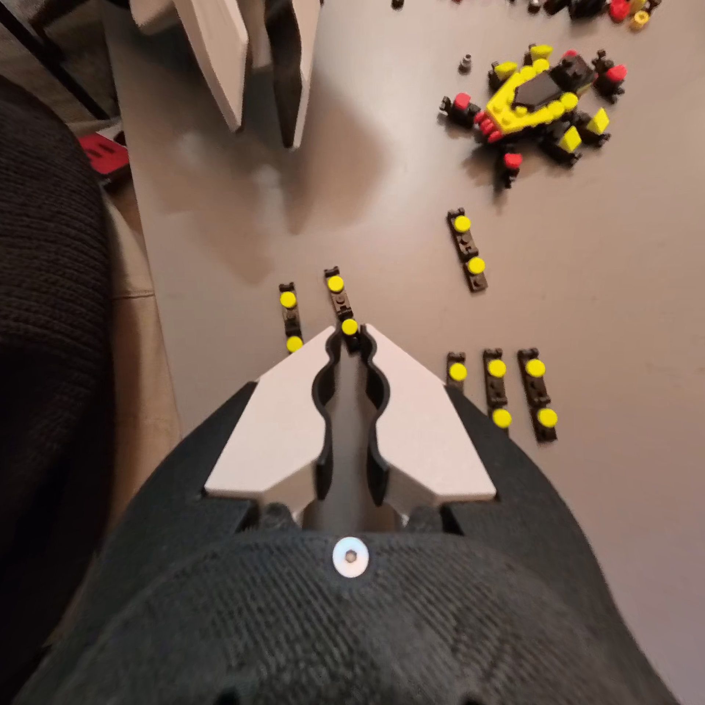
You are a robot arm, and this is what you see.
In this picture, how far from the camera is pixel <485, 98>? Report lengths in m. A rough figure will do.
0.17

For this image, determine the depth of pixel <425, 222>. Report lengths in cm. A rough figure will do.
16

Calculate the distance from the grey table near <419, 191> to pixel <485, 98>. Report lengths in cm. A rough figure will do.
7

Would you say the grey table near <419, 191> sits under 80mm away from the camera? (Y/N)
N.

